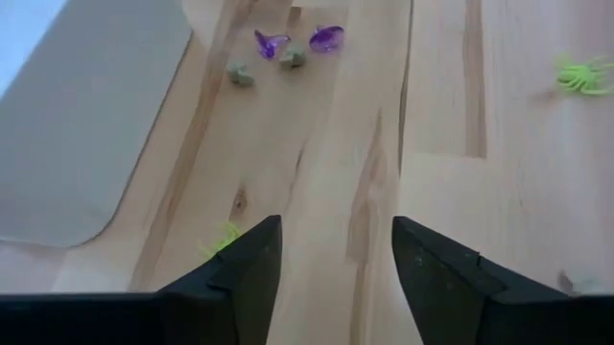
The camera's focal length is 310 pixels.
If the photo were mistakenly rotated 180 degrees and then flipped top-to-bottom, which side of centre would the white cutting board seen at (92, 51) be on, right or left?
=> Right.
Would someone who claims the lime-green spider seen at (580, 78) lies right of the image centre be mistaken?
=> No.
